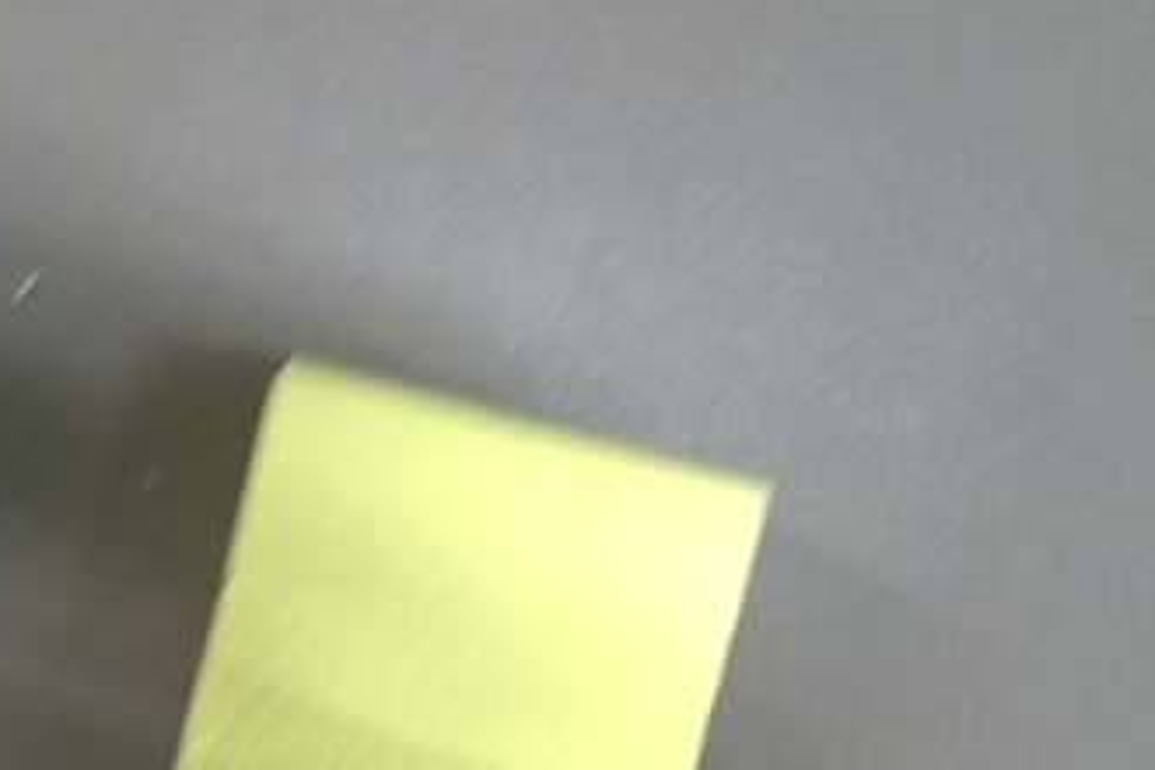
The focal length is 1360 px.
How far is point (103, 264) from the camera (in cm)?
21.2
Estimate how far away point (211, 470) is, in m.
0.215
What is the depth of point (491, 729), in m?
0.155
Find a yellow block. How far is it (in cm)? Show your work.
Location: (477, 617)
Edges: (218, 609), (700, 729)
Span in the image = sqrt((700 - 218)^2 + (729 - 609)^2) = 497 px
Actual span ≈ 5.7 cm
Distance = focal length * actual span / span in the image = 1360 * 5.7 / 497 = 15.6 cm
